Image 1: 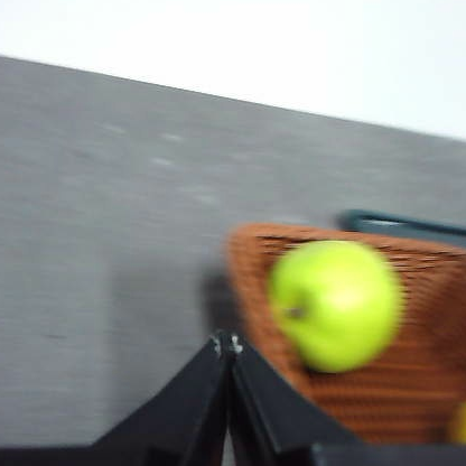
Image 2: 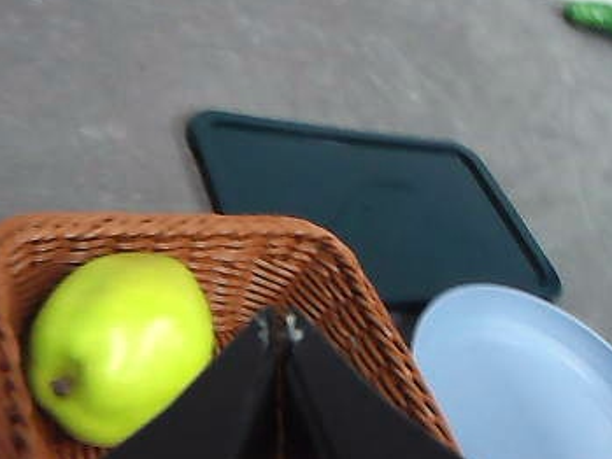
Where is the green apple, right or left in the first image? right
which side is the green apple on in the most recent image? left
